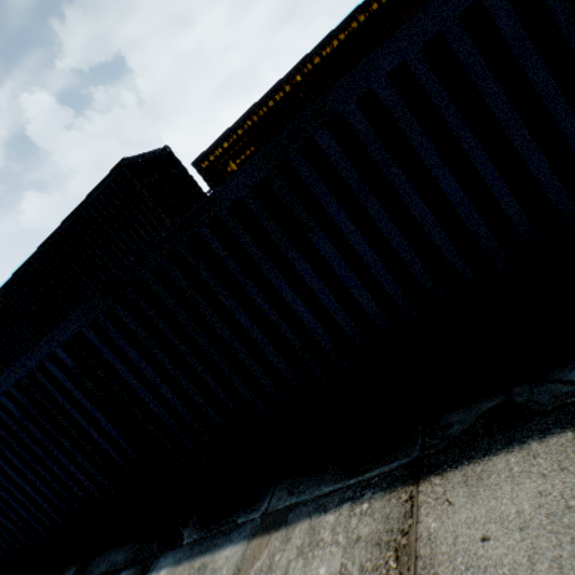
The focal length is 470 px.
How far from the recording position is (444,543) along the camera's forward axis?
10.9ft

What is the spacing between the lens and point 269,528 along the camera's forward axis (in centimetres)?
487

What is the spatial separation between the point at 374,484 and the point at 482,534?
4.27ft

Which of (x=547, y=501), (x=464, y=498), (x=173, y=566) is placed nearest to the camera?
(x=547, y=501)

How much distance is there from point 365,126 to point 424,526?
3.15 meters

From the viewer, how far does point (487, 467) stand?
364 centimetres

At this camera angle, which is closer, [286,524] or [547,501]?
[547,501]

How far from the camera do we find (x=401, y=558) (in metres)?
3.45

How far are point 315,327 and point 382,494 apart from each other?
64.4 inches

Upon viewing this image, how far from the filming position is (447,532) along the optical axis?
338 cm

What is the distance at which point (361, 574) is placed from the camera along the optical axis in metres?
3.57

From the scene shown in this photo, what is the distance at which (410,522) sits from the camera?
3.69 metres

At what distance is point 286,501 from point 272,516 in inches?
8.0

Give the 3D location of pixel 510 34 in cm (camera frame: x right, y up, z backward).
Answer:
(155, 175, -332)

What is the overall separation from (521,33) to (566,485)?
307cm

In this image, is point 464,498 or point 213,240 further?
point 213,240

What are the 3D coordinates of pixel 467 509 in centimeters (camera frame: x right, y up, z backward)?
(133, -163, -343)

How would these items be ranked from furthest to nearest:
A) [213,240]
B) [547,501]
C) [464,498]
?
1. [213,240]
2. [464,498]
3. [547,501]

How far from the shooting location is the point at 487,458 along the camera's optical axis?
12.2 ft

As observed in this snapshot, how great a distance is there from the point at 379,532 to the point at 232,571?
176 centimetres

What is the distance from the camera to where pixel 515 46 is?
3.34 metres

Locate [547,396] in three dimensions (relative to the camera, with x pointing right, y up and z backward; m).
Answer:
(2.13, -0.90, -3.85)
